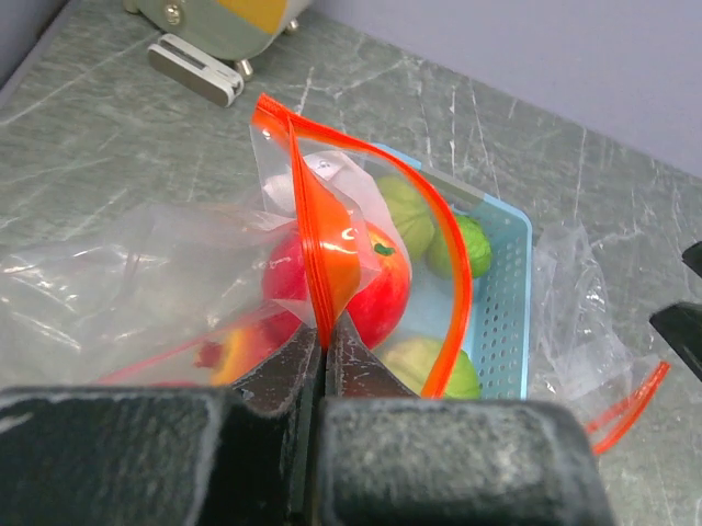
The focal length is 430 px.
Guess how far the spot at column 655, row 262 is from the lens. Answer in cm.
67
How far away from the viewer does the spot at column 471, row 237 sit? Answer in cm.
46
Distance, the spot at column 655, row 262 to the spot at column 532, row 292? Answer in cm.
28
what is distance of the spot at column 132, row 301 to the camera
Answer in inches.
14
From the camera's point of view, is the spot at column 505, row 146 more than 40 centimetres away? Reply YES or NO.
YES
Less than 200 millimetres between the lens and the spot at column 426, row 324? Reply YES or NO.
NO
